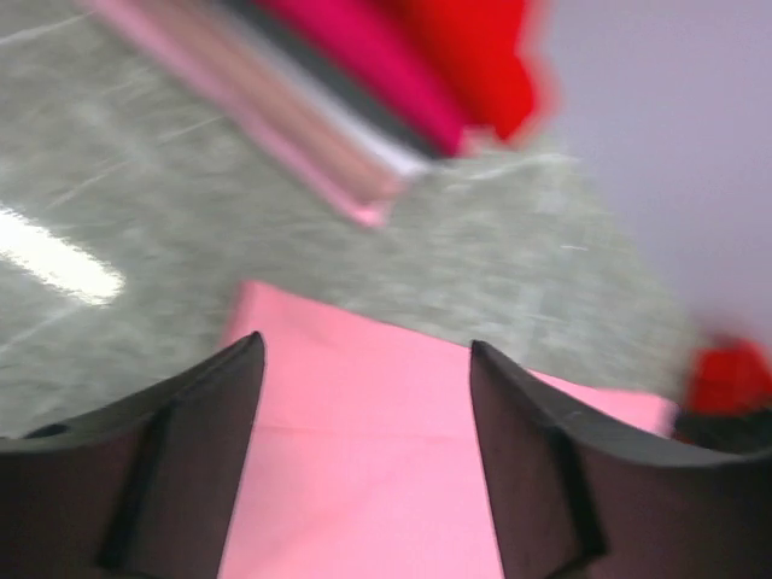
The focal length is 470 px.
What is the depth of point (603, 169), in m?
0.542
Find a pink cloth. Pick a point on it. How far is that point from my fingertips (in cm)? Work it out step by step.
Where the fingertips would meet: pixel (365, 348), depth ≈ 14.9 cm
Pink cloth: pixel (350, 29), depth ≈ 23.7 cm
Forward = object depth - fingertip depth = 23.7 - 14.9 = 8.8 cm
Right of the fingertips ≈ -1.1 cm
Down from the fingertips ≈ -15.0 cm
Total distance = sqrt(forward^2 + right^2 + down^2) = sqrt(8.8^2 + (-1.1)^2 + (-15.0)^2) = 17.4 cm
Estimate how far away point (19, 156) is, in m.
0.239
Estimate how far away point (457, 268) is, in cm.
42.3
